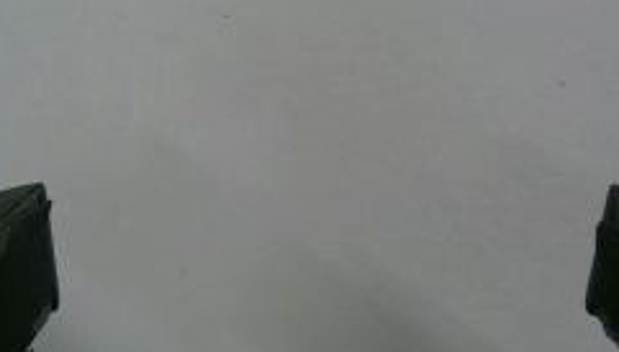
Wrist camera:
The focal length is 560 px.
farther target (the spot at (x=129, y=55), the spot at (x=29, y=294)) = The spot at (x=129, y=55)
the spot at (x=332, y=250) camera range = 15 centimeters
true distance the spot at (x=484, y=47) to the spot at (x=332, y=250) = 8 centimeters
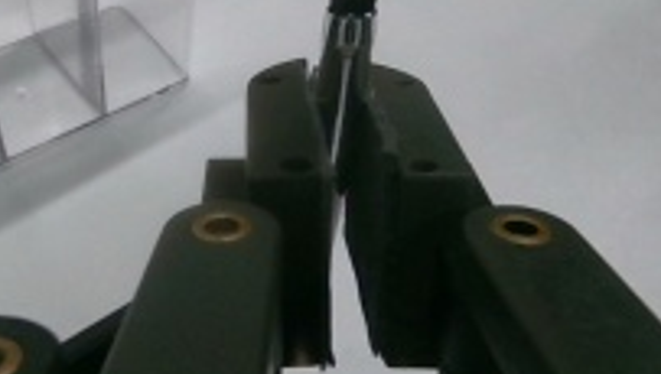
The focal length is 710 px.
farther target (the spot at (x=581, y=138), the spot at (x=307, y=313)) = The spot at (x=581, y=138)
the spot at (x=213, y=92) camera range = 29 centimeters
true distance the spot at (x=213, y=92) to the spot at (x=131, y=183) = 6 centimeters
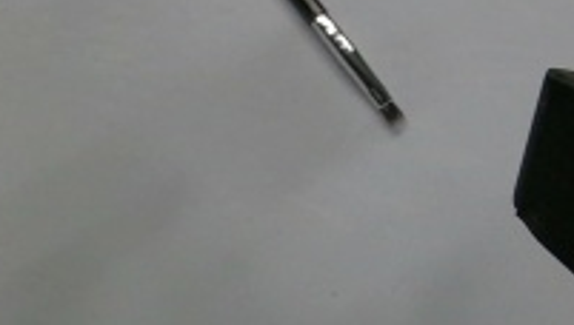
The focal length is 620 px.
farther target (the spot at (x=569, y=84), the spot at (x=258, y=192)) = The spot at (x=258, y=192)
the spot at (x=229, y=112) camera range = 16 centimeters
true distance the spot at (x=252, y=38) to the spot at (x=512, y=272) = 9 centimeters
